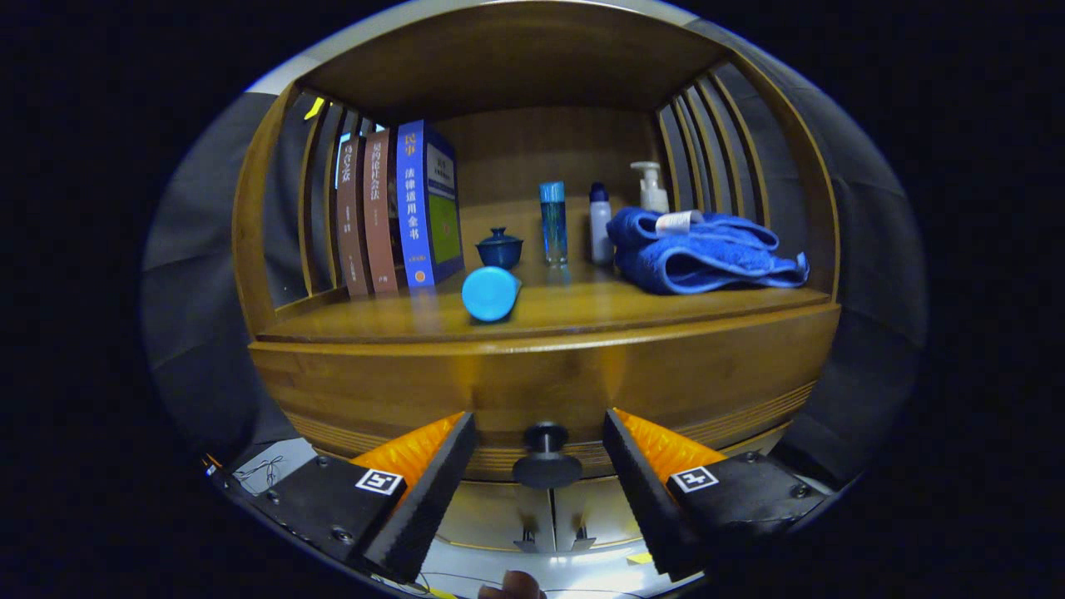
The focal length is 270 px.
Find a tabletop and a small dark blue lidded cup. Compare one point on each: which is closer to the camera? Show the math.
Tabletop: at (582, 313), depth ≈ 16.2 cm
Small dark blue lidded cup: at (499, 247), depth ≈ 35.8 cm
Comparison: 16.2 < 35.8
Closer: tabletop
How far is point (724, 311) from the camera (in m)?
0.138
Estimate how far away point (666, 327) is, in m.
0.136
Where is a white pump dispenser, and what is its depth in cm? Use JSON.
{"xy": [651, 186], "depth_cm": 34.9}
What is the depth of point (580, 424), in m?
0.139
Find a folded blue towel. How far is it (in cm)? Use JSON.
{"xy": [698, 254], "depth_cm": 17.4}
